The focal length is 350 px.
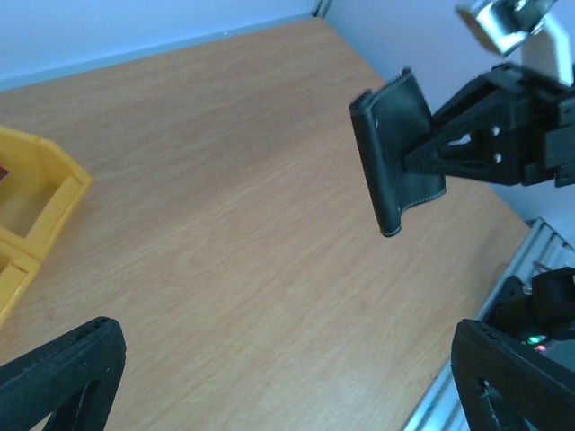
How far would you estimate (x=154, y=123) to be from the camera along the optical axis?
0.55 m

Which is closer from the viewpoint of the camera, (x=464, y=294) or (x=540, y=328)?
(x=540, y=328)

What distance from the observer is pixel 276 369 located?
436 millimetres

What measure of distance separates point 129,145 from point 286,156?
0.819ft

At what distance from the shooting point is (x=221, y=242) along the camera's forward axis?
0.49 metres

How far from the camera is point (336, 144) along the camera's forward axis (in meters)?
0.67

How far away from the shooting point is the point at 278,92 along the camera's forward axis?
2.249ft

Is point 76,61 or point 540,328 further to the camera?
point 76,61

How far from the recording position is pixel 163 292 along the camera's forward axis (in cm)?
43.5

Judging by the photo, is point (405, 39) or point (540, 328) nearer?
point (540, 328)

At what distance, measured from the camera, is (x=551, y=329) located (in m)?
0.49

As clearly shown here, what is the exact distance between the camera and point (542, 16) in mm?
209

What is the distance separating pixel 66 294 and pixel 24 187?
0.502 ft

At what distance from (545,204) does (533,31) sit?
681mm

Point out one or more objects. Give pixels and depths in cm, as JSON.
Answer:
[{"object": "card holder", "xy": [395, 153], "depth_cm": 26.0}]

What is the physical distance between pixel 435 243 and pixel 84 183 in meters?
0.56

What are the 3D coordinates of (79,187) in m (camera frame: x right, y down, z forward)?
(-0.252, -0.032, 0.429)

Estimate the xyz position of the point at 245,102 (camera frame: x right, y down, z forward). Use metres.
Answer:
(-0.071, -0.201, 0.641)
